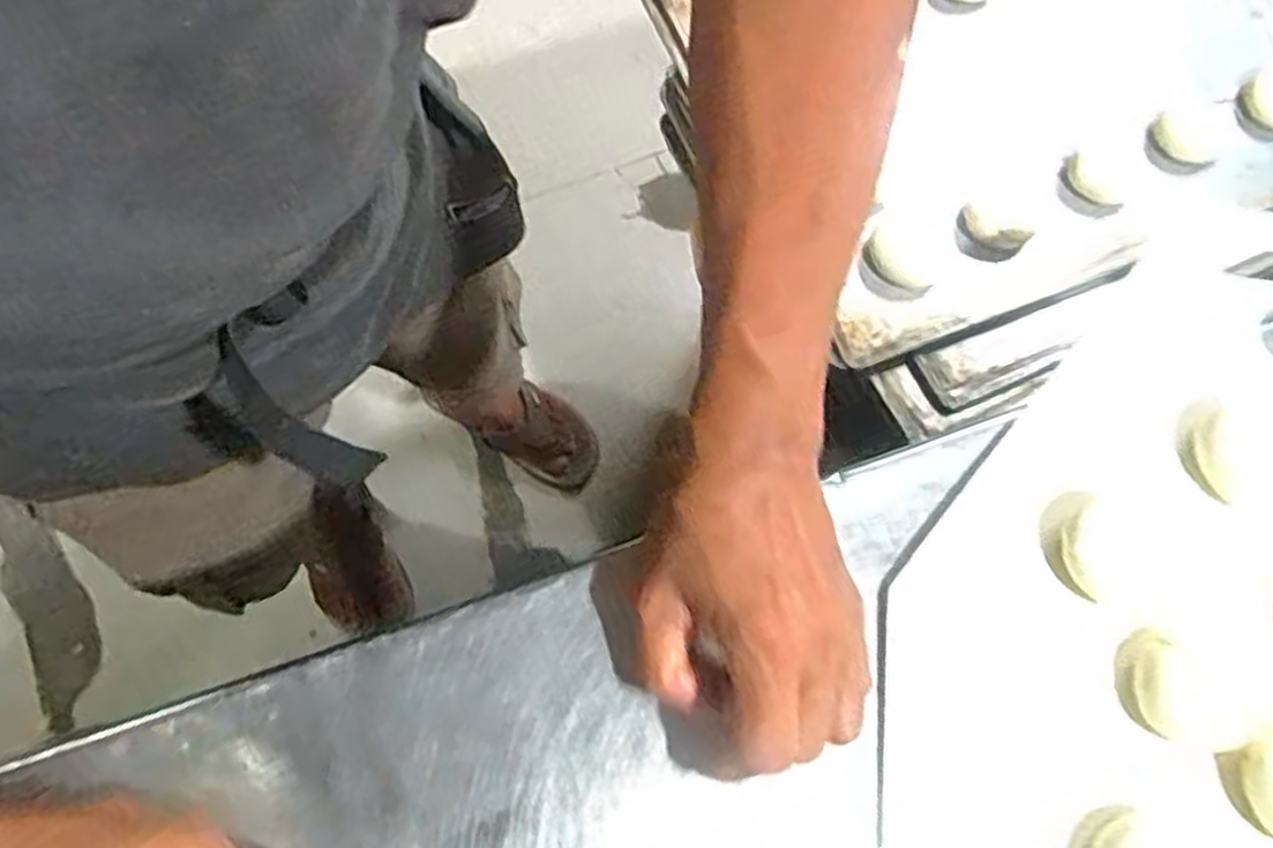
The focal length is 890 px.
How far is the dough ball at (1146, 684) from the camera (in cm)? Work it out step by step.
Edges: (1148, 629), (1147, 731)
True span ≈ 4.2 cm
Span in pixels = √((1148 − 1147)² + (731 − 629)²) = 102 px
Depth = focal length × true span ÷ span in pixels = 890 × 4.2 ÷ 102 = 36.6 cm
